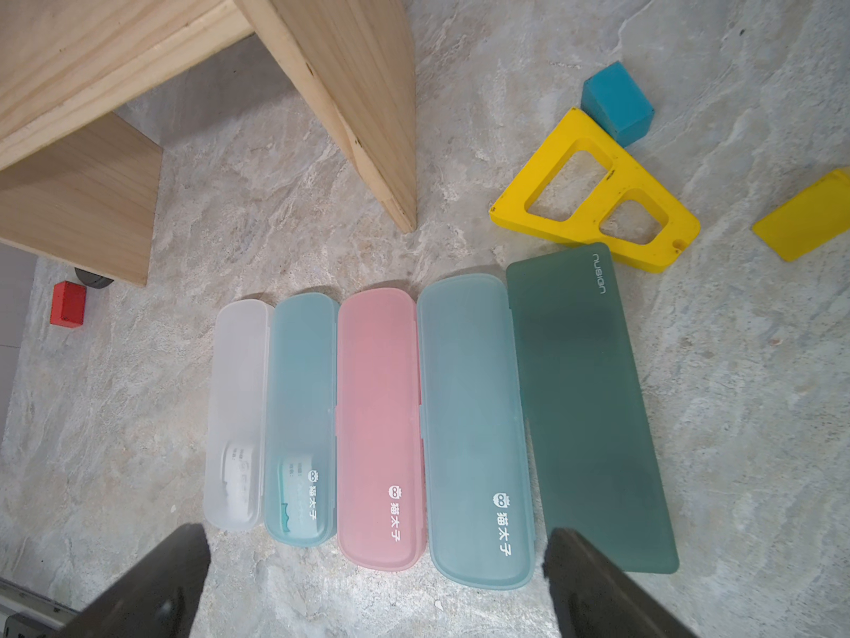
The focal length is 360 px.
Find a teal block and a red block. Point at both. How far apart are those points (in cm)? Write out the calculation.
Teal block: at (614, 100), depth ≈ 26.0 cm
Red block: at (69, 293), depth ≈ 53.4 cm
Difference across the image ≈ 63.8 cm
Depth difference = 53.4 - 26.0 = 27.4 cm
Total distance = sqrt(difference across the image^2 + depth difference^2) = sqrt(63.8^2 + 27.4^2) = 69.4 cm
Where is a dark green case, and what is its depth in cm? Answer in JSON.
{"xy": [600, 486], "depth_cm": 23.1}
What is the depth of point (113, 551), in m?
0.439
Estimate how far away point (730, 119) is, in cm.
25.0
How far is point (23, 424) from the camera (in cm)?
57.4
